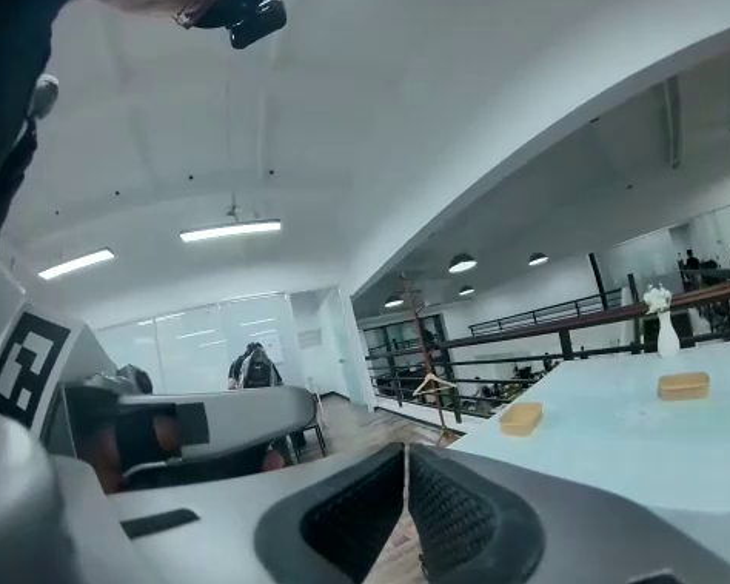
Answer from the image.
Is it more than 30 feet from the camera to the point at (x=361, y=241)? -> no
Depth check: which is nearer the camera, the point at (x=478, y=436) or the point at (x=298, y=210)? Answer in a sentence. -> Between the point at (x=478, y=436) and the point at (x=298, y=210), the one more in the foreground is the point at (x=478, y=436).
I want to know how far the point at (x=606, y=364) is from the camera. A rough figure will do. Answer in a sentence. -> The point at (x=606, y=364) sits 2 feet from the camera.
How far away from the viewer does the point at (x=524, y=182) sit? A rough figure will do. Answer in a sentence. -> The scene depth at the point at (x=524, y=182) is 12 feet.
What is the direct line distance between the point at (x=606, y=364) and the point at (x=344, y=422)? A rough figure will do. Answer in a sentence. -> The straight-line distance between the point at (x=606, y=364) and the point at (x=344, y=422) is 12 feet.
